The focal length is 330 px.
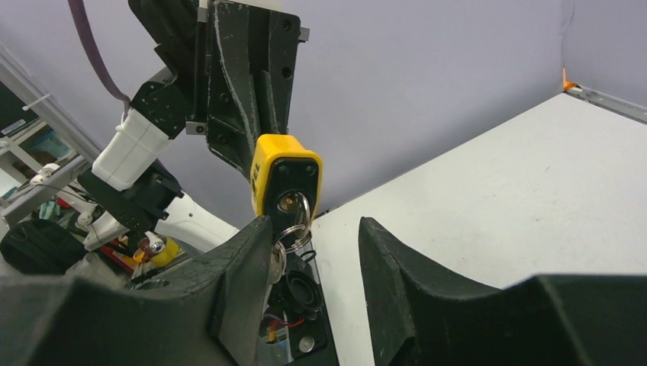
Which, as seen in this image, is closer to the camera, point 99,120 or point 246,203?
point 99,120

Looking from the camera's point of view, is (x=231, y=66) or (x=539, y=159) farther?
(x=539, y=159)

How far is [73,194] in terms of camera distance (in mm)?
1209

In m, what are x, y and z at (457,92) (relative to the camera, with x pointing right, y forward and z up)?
(0.326, 0.789, 0.215)

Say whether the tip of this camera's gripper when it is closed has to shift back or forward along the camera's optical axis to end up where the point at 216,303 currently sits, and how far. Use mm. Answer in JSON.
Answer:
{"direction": "back", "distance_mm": 78}

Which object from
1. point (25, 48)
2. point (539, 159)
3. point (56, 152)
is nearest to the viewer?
point (25, 48)

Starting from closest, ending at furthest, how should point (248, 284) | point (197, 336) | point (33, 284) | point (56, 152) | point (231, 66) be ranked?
point (33, 284) → point (197, 336) → point (248, 284) → point (231, 66) → point (56, 152)

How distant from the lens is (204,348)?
65 mm

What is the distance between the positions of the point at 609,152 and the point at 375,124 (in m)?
0.456

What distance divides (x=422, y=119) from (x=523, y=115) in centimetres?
24.3

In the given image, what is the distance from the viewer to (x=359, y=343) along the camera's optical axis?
56.0 cm

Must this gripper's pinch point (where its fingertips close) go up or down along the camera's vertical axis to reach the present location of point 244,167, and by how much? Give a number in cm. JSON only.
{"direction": "up", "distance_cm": 2.8}

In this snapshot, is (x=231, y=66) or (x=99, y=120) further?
(x=99, y=120)

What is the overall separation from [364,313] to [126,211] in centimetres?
43.1

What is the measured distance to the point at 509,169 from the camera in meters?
0.689

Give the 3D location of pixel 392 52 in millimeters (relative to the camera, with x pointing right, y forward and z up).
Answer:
(154, 710, 279)

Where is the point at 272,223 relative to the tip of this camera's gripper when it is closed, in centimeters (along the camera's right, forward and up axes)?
(-2.0, 0.8, -0.1)

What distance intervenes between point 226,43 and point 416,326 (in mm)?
199

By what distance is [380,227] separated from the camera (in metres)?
0.127

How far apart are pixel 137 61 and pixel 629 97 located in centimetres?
98.8

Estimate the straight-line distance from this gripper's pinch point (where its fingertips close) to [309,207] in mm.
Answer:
13

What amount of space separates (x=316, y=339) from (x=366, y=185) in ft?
1.374

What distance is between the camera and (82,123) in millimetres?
654

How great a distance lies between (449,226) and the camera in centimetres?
65.3

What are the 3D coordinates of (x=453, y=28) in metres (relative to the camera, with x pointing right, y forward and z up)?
(0.285, 0.708, 0.332)

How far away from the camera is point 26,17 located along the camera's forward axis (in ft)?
1.807

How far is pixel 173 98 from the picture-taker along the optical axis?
325 mm
